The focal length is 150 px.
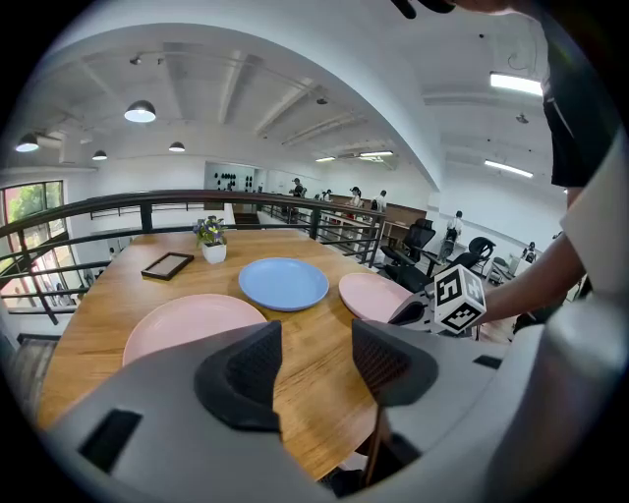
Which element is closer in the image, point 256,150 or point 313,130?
point 313,130

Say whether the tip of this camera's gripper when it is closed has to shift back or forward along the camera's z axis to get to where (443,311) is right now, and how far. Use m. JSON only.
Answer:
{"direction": "forward", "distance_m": 0.067}

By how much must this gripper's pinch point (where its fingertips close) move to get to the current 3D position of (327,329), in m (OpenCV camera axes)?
(0.020, 0.118, 0.188)

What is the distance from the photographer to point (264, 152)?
4.925m

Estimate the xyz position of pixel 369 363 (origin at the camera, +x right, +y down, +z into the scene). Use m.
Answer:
(0.031, 0.065, 0.070)

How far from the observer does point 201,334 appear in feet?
0.685

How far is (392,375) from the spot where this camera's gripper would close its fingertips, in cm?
6.5

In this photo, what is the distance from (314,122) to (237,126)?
2714 mm

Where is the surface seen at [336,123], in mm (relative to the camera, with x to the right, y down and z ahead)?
(583, -3445, 3257)

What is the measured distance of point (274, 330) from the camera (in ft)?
0.273

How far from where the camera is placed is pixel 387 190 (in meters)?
4.838

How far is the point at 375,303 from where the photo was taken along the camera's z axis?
0.408m

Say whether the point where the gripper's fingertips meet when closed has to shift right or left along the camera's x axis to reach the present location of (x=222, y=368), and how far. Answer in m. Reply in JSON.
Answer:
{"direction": "left", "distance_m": 0.043}

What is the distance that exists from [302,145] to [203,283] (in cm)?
667.3

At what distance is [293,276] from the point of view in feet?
1.510

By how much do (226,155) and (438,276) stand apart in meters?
6.230

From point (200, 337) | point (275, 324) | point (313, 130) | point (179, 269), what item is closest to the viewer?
point (275, 324)

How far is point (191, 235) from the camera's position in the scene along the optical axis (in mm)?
632

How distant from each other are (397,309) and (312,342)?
0.676 feet

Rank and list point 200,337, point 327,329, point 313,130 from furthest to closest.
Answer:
point 313,130, point 327,329, point 200,337

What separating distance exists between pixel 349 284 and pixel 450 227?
4.810 metres

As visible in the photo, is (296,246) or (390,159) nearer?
(296,246)

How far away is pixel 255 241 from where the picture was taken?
2.363 feet

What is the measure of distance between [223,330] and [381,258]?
2.997 m

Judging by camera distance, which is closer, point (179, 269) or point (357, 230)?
point (179, 269)

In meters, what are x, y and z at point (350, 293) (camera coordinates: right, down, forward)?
(0.103, 0.125, 0.418)

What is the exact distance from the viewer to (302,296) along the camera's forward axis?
1.254 feet
